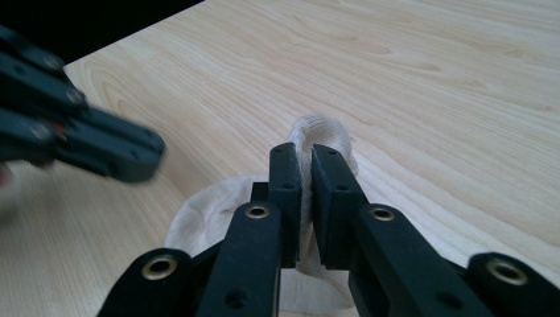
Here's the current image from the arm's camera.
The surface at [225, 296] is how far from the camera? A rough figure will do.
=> ~0.05 m.
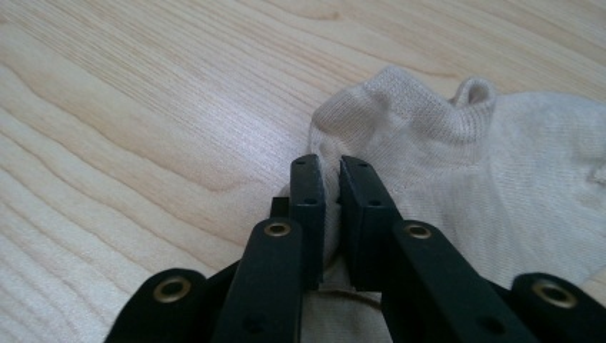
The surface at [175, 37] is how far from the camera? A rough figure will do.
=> ~0.14 m.
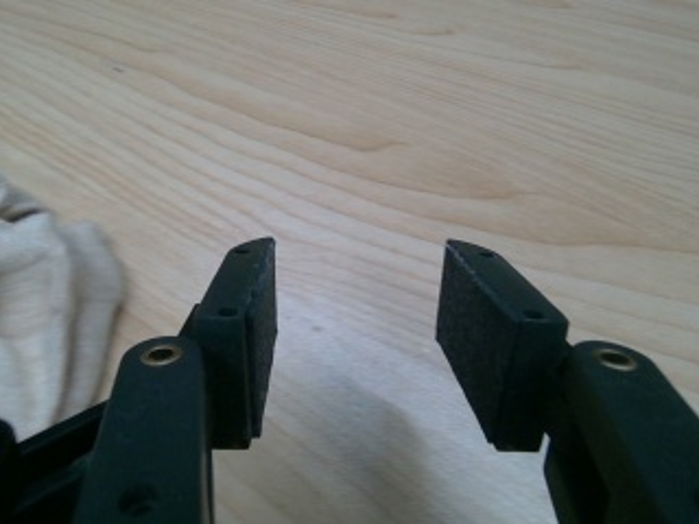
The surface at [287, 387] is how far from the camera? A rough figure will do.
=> ~0.13 m.
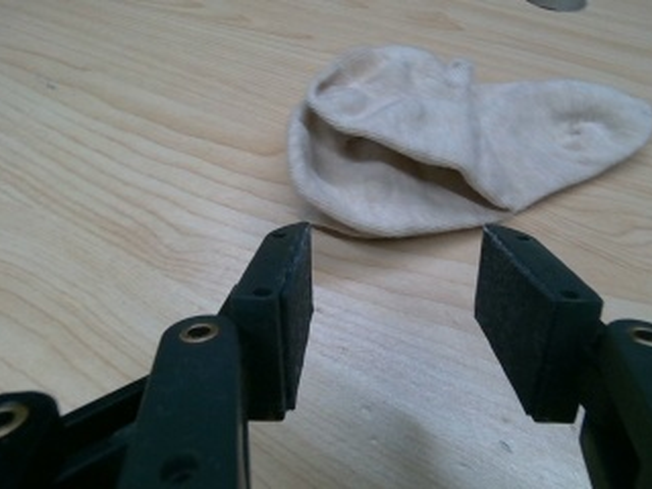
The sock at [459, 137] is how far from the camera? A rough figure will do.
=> ~0.17 m.
